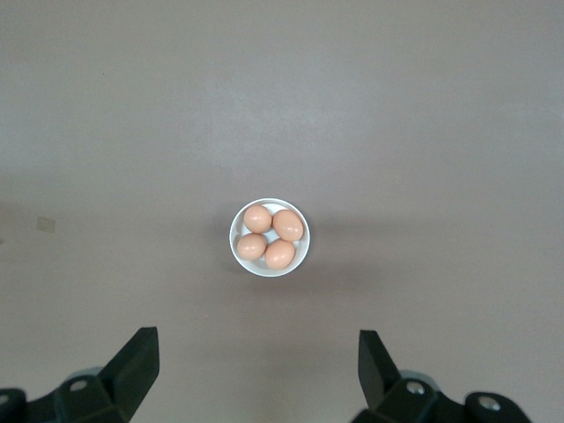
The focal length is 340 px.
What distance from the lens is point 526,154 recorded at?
531 millimetres

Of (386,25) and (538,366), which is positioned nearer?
(386,25)

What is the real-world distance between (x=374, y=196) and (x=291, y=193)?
0.438ft

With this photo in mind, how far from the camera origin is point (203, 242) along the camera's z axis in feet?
1.825

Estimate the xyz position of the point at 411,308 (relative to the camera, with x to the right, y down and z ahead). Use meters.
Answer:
(0.214, 0.161, 0.568)

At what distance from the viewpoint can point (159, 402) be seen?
60.0 centimetres

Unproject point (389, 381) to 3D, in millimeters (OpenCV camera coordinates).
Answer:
(35, 56, 112)

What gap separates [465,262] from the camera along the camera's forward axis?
21.90 inches

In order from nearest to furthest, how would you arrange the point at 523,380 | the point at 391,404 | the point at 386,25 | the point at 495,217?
the point at 391,404 < the point at 386,25 < the point at 495,217 < the point at 523,380

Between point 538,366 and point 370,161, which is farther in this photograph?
point 538,366

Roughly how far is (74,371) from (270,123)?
544mm

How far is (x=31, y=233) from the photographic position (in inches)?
21.93

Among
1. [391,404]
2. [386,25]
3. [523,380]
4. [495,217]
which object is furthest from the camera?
[523,380]

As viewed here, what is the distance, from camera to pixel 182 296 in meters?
0.570

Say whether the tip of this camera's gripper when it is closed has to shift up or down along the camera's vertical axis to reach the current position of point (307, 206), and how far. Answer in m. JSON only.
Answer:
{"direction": "up", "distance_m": 0.070}

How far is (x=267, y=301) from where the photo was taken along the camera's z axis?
570 millimetres

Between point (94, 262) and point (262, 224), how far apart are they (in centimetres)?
29.7

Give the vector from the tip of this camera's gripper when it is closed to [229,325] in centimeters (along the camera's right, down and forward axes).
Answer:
(-8.2, 13.1, 41.3)

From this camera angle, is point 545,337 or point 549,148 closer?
point 549,148

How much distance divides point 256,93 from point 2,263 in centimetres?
50.7

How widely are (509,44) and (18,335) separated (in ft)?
3.039

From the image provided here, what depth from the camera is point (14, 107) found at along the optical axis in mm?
530

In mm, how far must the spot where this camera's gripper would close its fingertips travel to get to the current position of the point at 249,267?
356

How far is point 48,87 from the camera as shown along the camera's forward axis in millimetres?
525

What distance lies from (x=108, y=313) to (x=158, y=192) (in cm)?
22.7

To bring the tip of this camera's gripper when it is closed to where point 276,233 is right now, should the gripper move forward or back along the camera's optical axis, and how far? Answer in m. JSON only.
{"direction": "forward", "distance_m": 0.361}

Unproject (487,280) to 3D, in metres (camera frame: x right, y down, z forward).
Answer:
(0.337, 0.112, 0.560)
